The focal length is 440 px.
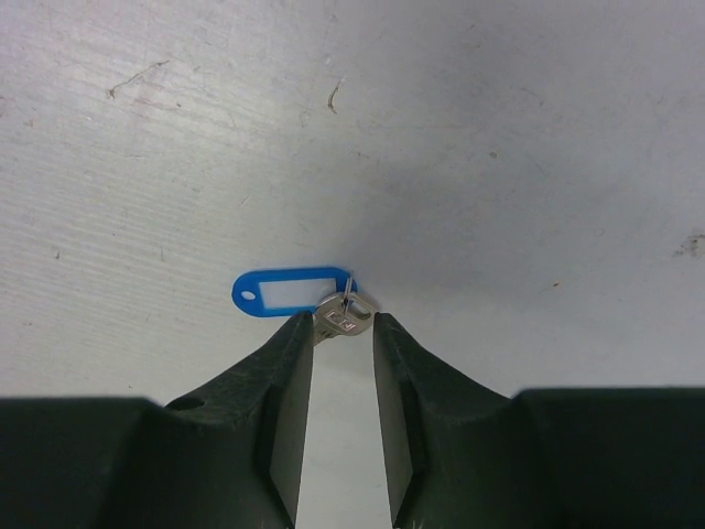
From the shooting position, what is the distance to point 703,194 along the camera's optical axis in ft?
0.49

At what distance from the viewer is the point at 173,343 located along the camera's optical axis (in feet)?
0.61

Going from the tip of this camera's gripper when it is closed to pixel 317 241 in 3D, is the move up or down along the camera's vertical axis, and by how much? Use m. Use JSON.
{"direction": "up", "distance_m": 0.026}

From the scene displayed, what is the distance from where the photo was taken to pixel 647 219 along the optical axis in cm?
15.6

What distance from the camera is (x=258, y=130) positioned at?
135mm

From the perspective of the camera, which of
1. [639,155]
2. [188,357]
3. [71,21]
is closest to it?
[71,21]

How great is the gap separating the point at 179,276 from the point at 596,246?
159mm

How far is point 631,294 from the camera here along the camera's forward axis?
6.95 inches

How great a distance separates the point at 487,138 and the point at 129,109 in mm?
111

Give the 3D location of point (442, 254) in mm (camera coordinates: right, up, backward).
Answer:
(35, 3, -163)

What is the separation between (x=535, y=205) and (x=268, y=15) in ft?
0.35

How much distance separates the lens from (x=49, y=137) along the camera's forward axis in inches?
5.31

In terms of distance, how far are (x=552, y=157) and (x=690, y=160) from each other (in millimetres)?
47

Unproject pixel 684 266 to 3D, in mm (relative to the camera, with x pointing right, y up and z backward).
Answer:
(132, -1, -169)

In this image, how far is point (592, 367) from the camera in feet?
0.66

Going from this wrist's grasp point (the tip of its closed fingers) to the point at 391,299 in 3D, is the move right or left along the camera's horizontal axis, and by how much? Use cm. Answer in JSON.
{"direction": "right", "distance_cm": 2.0}

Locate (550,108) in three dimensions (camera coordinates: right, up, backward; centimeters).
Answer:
(6.2, 4.8, -13.3)

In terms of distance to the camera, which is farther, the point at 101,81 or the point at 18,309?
the point at 18,309

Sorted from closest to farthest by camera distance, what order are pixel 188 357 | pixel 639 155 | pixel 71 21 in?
pixel 71 21 < pixel 639 155 < pixel 188 357

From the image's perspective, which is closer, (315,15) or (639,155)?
(315,15)

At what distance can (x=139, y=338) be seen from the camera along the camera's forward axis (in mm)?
186

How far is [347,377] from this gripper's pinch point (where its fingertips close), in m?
0.06

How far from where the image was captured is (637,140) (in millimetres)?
139

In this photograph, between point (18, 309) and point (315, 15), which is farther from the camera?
point (18, 309)

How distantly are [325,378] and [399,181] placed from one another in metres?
0.10

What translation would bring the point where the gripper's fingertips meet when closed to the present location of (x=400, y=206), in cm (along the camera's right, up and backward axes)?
(2.0, 3.8, -0.2)

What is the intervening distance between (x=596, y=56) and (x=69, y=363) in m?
0.23
